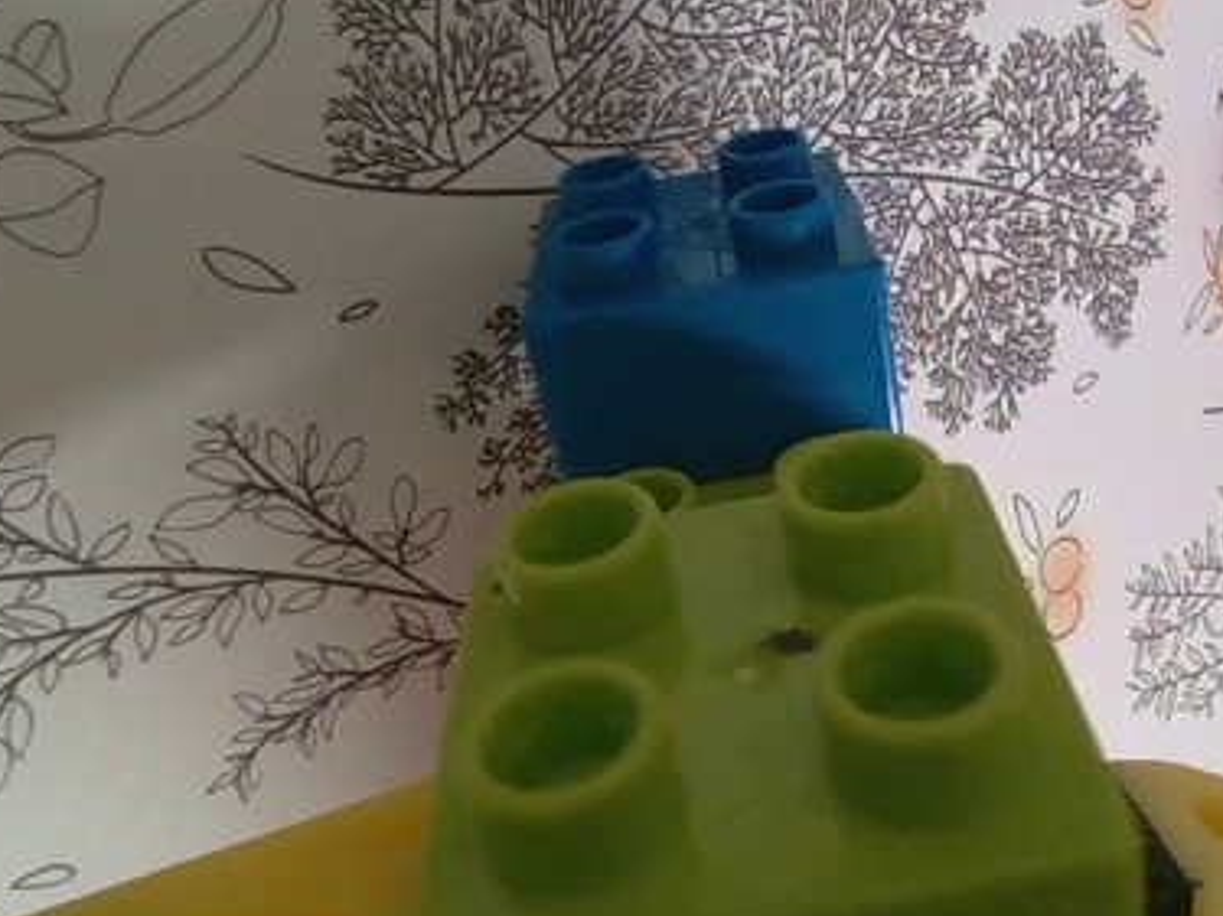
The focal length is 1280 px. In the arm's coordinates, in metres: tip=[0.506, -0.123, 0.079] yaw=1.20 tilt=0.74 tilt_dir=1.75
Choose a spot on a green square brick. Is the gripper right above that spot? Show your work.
Green square brick: at (771, 783)
Where the gripper would land: (492, 633)
Offset right in the image ≈ -0.018 m (as if seen from straight overhead; perspective puts the point's pixel right of the landing spot)
Offset up in the image ≈ 0.016 m (as if seen from straight overhead; perspective puts the point's pixel below the landing spot)
Image right, in the arm's axes = (cos(yaw), sin(yaw)) = (cos(1.20), sin(1.20)) = (0.362, 0.932)
Image up, in the arm's axes = (-sin(yaw), cos(yaw)) = (-0.932, 0.362)
Move = offset right × image right + offset up × image up = -0.018 × (0.362, 0.932) + 0.016 × (-0.932, 0.362) = (-0.021, -0.011) m
New position = tip + move = (0.506, -0.123) + (-0.021, -0.011) = (0.485, -0.134) m
Distance to move = √((-0.021)² + (-0.011)²) = 0.024 m
Lined up (within 0.02 m)? 0.024 ≥ 0.02, so no
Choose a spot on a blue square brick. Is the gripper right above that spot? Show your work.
Blue square brick: at (706, 308)
Where the gripper would land: (492, 633)
Offset right in the image ≈ 0.005 m
Offset up in the image ≈ 0.037 m
Image right, in the arm's axes = (cos(yaw), sin(yaw)) = (cos(1.20), sin(1.20)) = (0.362, 0.932)
Image up, in the arm's axes = (-sin(yaw), cos(yaw)) = (-0.932, 0.362)
Move = offset right × image right + offset up × image up = 0.005 × (0.362, 0.932) + 0.037 × (-0.932, 0.362) = (-0.033, 0.018) m
New position = tip + move = (0.506, -0.123) + (-0.033, 0.018) = (0.473, -0.105) m
Distance to move = √((-0.033)² + 0.018²) = 0.038 m
Lined up (within 0.02 m)? 0.038 ≥ 0.02, so no
